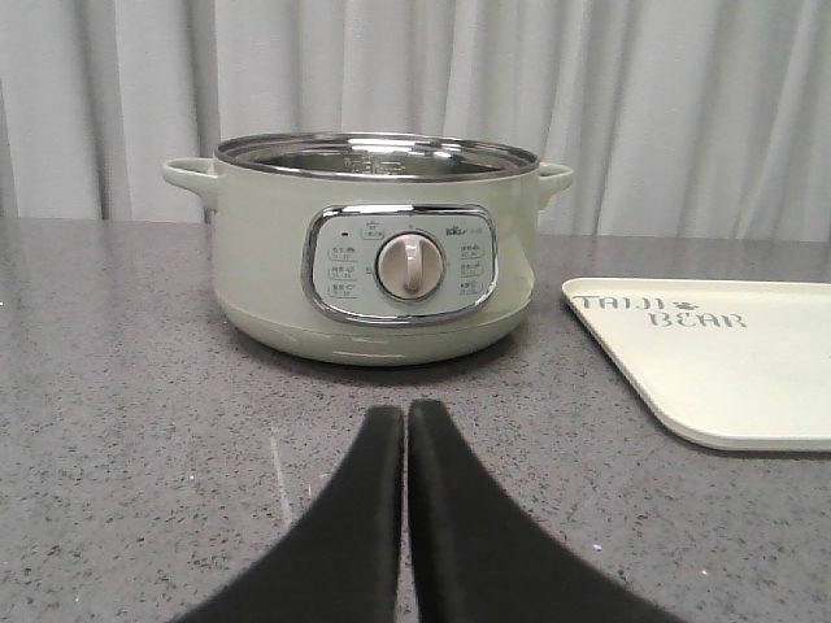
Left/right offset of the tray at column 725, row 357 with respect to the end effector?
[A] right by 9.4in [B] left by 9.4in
[A]
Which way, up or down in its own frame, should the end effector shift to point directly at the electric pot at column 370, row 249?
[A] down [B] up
[A]
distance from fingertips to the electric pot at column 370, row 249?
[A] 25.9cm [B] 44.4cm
[A]
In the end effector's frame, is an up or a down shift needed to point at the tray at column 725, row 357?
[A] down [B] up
[A]
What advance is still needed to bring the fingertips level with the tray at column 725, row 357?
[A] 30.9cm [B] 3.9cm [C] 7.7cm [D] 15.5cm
[A]
